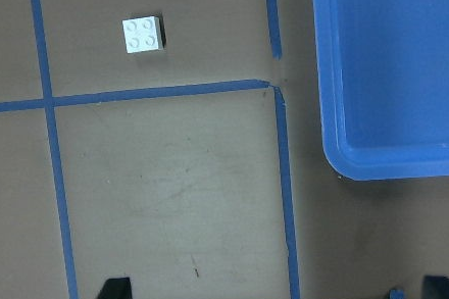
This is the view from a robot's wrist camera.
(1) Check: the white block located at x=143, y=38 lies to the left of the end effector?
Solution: yep
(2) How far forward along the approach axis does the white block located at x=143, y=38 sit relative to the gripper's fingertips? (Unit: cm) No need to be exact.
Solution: 31
